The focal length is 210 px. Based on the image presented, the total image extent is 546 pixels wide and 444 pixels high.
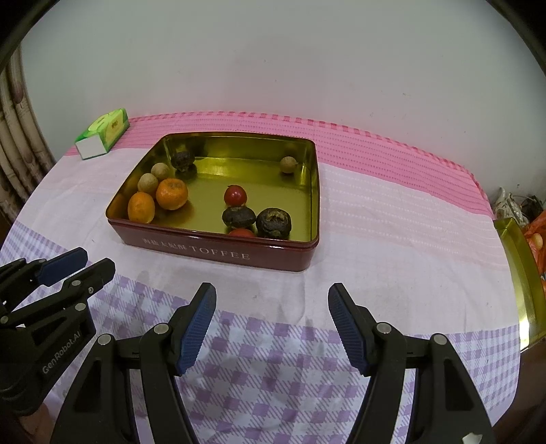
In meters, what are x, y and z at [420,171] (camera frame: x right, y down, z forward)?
(0.308, -0.126, 0.343)

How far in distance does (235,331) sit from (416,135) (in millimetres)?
517

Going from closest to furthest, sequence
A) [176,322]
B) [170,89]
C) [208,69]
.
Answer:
[176,322]
[208,69]
[170,89]

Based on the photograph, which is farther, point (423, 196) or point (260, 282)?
point (423, 196)

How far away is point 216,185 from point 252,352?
0.710ft

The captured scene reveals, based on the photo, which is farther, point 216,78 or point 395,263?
point 216,78

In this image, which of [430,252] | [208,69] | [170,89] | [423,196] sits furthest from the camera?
[170,89]

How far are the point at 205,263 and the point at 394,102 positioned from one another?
1.517 ft

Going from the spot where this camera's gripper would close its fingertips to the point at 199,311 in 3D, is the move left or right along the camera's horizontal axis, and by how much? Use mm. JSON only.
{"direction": "left", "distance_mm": 35}

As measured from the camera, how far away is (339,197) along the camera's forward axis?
0.278m

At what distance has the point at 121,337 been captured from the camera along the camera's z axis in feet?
0.510

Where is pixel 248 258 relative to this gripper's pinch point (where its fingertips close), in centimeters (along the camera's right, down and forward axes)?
(-2.3, -1.1, 6.9)

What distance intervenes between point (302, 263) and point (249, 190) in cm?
13.2

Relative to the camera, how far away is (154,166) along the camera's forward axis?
0.755ft

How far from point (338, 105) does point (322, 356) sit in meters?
0.441

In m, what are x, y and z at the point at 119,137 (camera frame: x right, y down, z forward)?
(-0.381, -0.238, 0.386)

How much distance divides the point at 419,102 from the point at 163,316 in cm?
57.1

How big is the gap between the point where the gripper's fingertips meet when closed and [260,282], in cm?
7.7

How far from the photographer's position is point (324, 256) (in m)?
0.224

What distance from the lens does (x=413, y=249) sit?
232 mm

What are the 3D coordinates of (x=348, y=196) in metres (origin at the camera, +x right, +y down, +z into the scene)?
(0.108, -0.050, 0.280)

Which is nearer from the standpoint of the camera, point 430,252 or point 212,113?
point 430,252

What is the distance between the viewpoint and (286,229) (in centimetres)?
22.0

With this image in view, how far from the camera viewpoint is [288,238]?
23.5cm

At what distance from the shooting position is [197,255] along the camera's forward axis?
20.9 cm

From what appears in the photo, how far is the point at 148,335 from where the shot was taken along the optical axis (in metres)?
0.066

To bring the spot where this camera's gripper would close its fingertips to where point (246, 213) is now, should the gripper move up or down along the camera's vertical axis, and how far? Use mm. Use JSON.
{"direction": "up", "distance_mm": 56}
